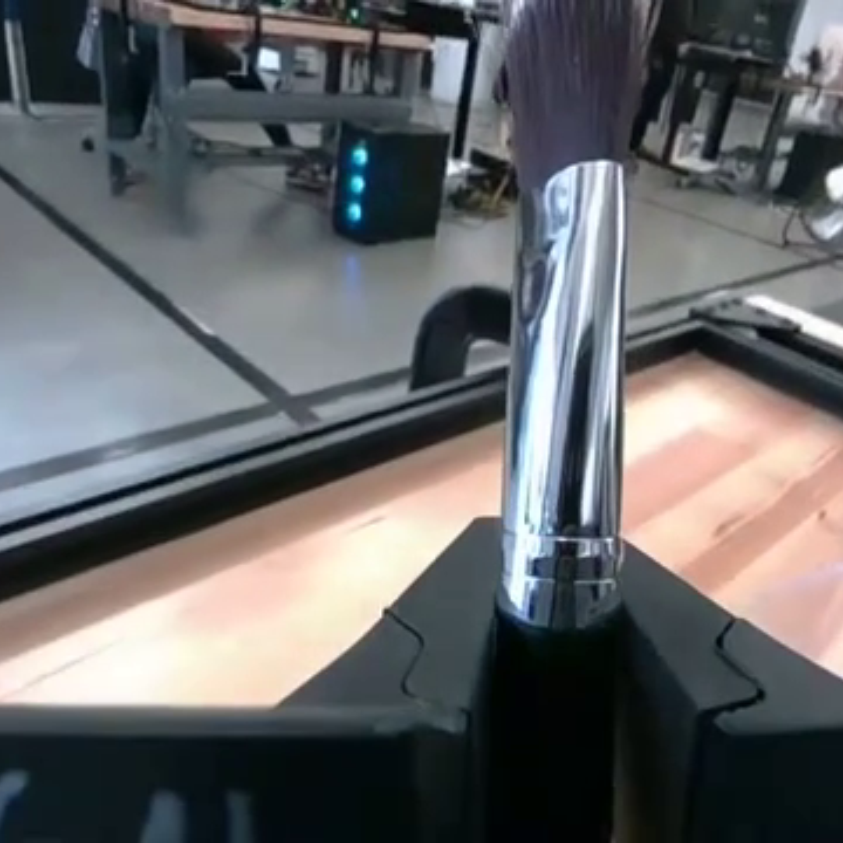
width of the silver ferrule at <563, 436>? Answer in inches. approximately 0.4 in
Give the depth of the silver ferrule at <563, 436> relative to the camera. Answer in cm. approximately 7.1 cm
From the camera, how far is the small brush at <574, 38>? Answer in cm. approximately 7.2 cm
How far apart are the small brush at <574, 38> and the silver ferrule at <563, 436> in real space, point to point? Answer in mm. approximately 38 mm
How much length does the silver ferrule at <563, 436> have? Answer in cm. approximately 4.4 cm
